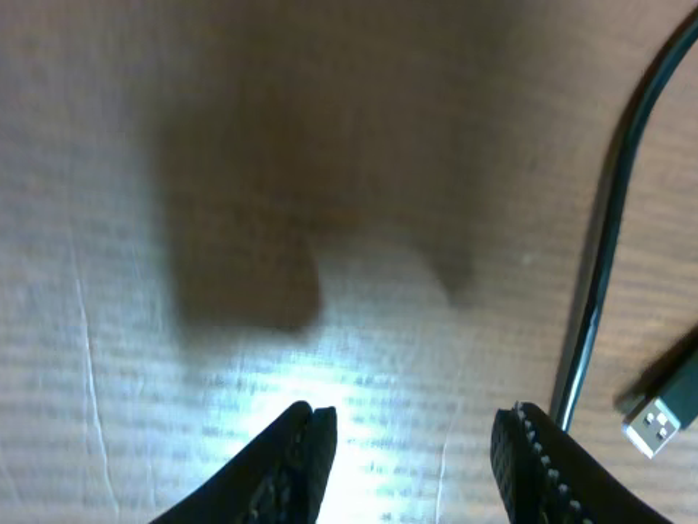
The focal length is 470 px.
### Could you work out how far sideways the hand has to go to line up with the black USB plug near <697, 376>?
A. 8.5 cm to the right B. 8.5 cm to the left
A. 8.5 cm to the right

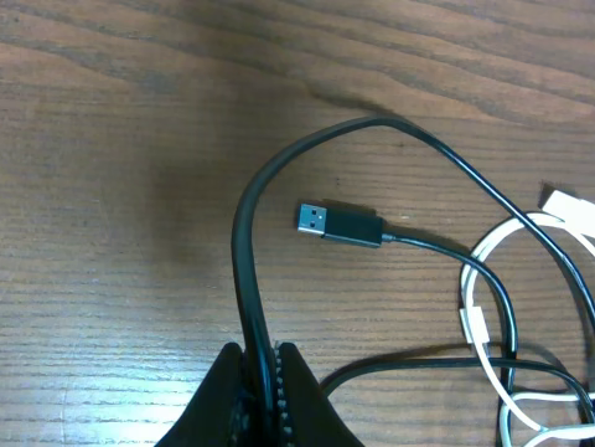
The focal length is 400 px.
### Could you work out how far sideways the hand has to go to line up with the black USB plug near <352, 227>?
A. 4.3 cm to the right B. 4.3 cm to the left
A. 4.3 cm to the right

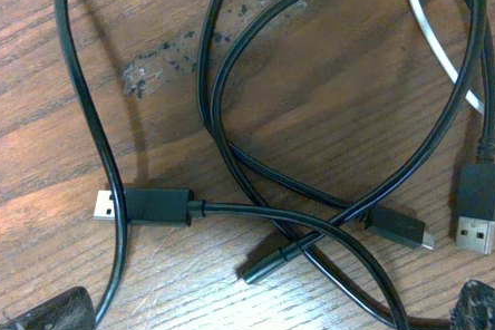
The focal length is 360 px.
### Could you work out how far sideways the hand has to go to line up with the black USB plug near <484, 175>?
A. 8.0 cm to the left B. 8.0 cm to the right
B. 8.0 cm to the right

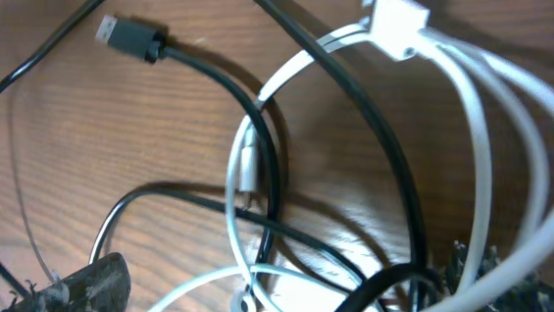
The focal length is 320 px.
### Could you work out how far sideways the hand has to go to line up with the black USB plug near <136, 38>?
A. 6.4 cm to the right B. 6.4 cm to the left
B. 6.4 cm to the left

